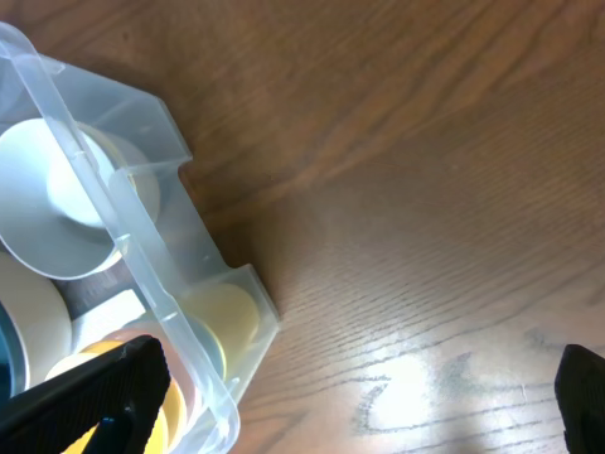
Question: To line the hand up with the container at (54, 86), how far left or right, and how far up or down, in inches?
Answer: 6.3 inches left; 1.9 inches up.

Question: From the fingertips, how far forward (along the gripper axis) is the container at (54, 86), in inches?
Answer: 6.0 inches.

